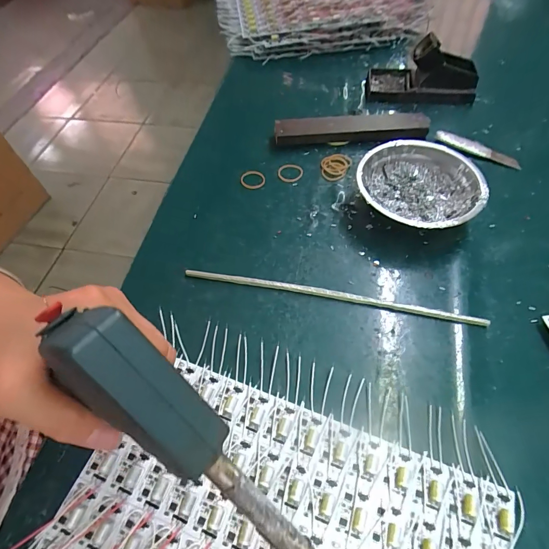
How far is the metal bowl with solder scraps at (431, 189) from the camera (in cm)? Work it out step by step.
Edges: (358, 165), (487, 204)
Real size ≈ 14.6 cm
Size in the image = √((487 − 358)² + (204 − 165)²) = 135 px
Focal length ≈ 340 px
Depth = focal length × real size / size in the image = 340 × 14.6 / 135 = 36.8 cm
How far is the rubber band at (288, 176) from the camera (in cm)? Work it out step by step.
Edges: (277, 173), (303, 173)
Real size ≈ 3.2 cm
Size in the image = 303 − 277 = 26 px
Depth = focal length × real size / size in the image = 340 × 3.2 / 26 = 41.8 cm
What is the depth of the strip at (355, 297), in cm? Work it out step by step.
Edges: (186, 270), (490, 323)
Real size ≈ 29.2 cm
Size in the image = √((490 − 186)² + (323 − 270)²) = 309 px
Depth = focal length × real size / size in the image = 340 × 29.2 / 309 = 32.1 cm
